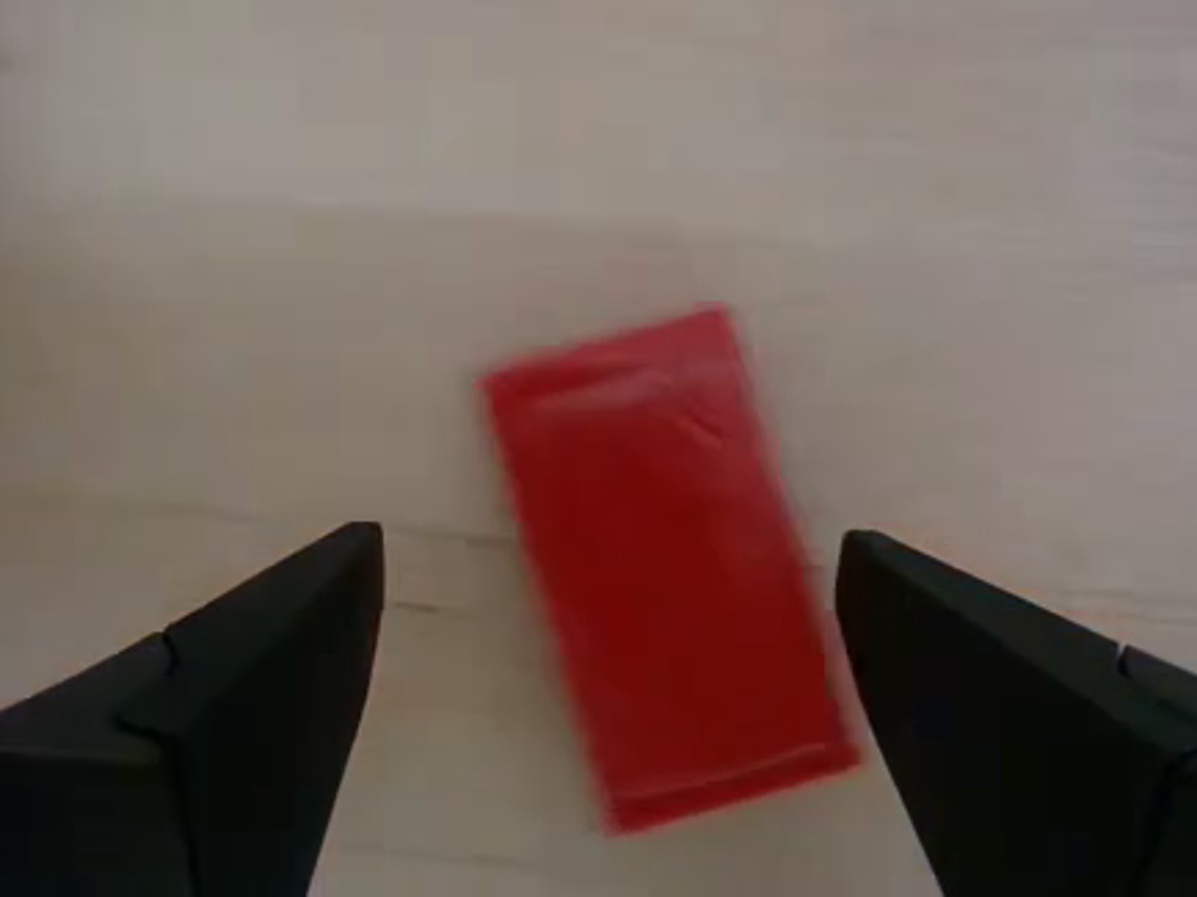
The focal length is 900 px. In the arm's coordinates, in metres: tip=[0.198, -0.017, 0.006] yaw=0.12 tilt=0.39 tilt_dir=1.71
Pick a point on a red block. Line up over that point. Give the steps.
Red block: pixel (666, 553)
Going straight down, the gripper lands at: (598, 551)
Error right in the picture ≈ 0.009 m
Error up in the picture ≈ 0.000 m
Picture right, in the arm's axes = (cos(yaw), sin(yaw)) = (cos(0.12), sin(0.12)) = (0.993, 0.120)
Picture up, in the arm's axes = (-sin(yaw), cos(yaw)) = (-0.120, 0.993)
Move = error right × picture right + error up × picture up = 0.009 × (0.993, 0.120) + 0.000 × (-0.120, 0.993) = (0.009, 0.001) m
New position = tip + move = (0.198, -0.017) + (0.009, 0.001) = (0.207, -0.016) m
Length of the move = √(0.009² + 0.001²) = 0.009 m
Lined up before the move (within 0.02 m)? 0.009 < 0.02, so yes
